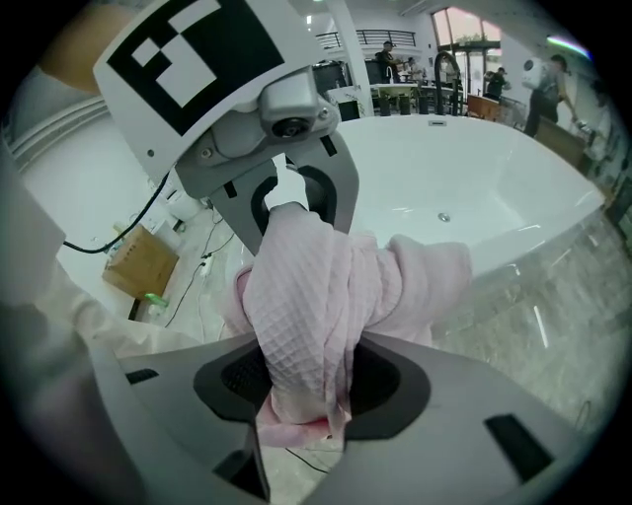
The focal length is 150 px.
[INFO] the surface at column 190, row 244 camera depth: 56.7in
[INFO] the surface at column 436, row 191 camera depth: 25.5in
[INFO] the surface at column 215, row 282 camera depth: 37.8in
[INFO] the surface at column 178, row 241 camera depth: 63.2in
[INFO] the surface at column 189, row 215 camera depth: 75.2in
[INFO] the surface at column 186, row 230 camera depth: 68.0in
